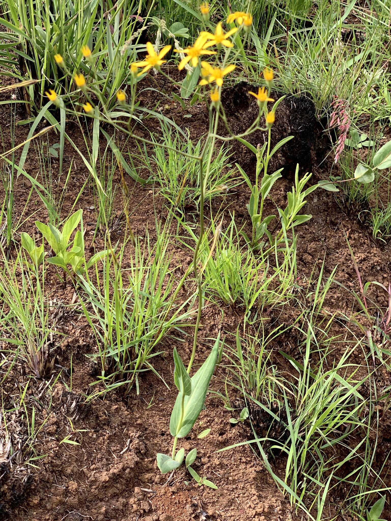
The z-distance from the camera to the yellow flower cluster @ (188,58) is 66.0 centimetres.
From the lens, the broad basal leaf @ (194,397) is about 76.5 centimetres away.
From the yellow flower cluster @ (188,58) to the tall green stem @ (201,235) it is 15.4 centimetres.
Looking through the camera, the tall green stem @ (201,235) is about 67.7 centimetres away.
